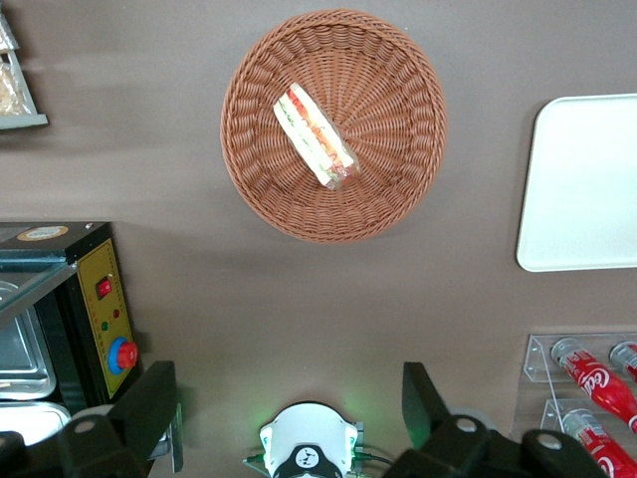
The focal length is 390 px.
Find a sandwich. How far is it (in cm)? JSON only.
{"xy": [316, 136], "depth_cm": 47.3}
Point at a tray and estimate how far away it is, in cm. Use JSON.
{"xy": [582, 184], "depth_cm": 57.9}
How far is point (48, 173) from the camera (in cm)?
57.6
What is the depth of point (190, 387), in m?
0.723
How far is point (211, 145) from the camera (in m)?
0.561
